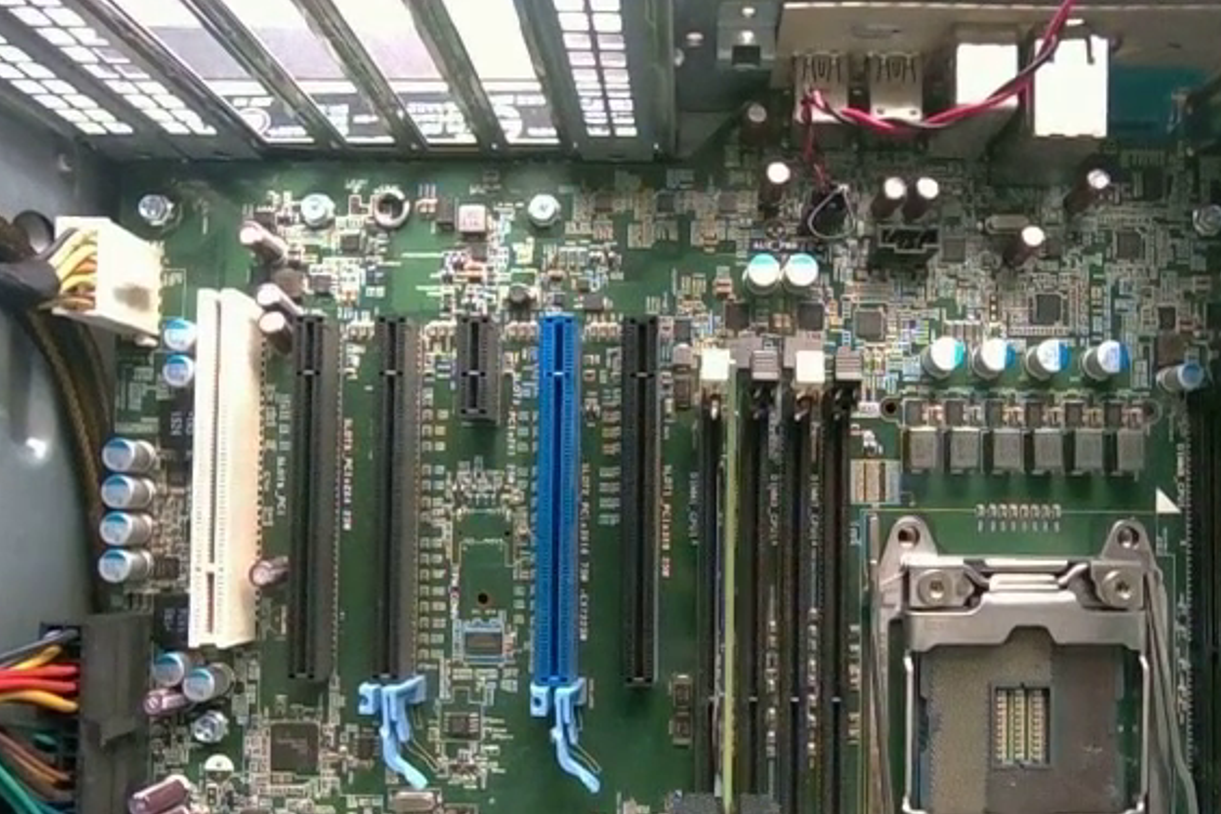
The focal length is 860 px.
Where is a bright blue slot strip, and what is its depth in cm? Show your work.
Position in the image: (557, 514)
Edges: (545, 315), (567, 774)
Size in pixels = √((567 − 545)² + (774 − 315)²) = 460 px
Physical size ≈ 11.0 cm
Distance = focal length × physical size ÷ size in pixels = 860 × 11.0 ÷ 460 = 20.6 cm
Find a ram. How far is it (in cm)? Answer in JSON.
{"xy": [730, 600], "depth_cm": 21.3}
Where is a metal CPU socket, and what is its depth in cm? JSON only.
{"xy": [1031, 721], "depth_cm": 21.3}
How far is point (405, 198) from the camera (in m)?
0.22
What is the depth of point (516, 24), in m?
0.16
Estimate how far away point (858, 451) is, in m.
0.22
